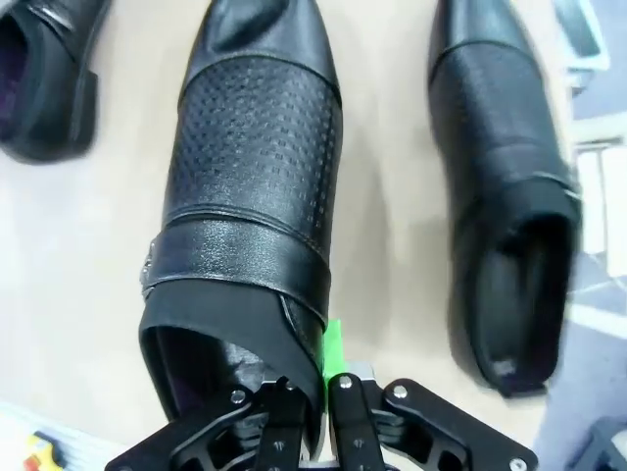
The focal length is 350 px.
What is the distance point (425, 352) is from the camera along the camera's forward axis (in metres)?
0.255

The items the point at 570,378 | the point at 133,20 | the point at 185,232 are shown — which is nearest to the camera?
the point at 185,232

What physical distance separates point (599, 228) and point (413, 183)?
3.197ft

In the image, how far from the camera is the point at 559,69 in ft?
0.646

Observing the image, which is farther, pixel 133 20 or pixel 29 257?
pixel 29 257

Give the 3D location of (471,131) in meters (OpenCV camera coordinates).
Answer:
(0.081, -0.056, 0.164)

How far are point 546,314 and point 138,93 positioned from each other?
0.331 meters

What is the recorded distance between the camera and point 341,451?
0.253ft

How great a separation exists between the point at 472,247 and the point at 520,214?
31mm

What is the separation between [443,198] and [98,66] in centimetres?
30.7

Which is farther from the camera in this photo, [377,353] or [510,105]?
[377,353]

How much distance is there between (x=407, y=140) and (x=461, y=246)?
0.094 meters

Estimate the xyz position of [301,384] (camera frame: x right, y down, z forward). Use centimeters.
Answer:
(-0.4, 4.2, 10.0)

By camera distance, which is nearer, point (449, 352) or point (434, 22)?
point (434, 22)

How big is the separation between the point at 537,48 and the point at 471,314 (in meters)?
0.200

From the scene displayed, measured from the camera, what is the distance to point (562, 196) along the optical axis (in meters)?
0.133

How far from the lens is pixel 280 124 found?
0.122m

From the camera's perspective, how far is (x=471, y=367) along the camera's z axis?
182 mm

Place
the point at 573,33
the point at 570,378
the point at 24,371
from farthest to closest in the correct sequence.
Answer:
the point at 570,378 > the point at 573,33 > the point at 24,371

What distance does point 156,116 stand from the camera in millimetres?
249

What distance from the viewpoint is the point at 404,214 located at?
0.780 feet

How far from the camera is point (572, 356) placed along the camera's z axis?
1.077 m

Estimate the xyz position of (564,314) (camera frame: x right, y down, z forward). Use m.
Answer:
(0.142, 0.041, 0.163)
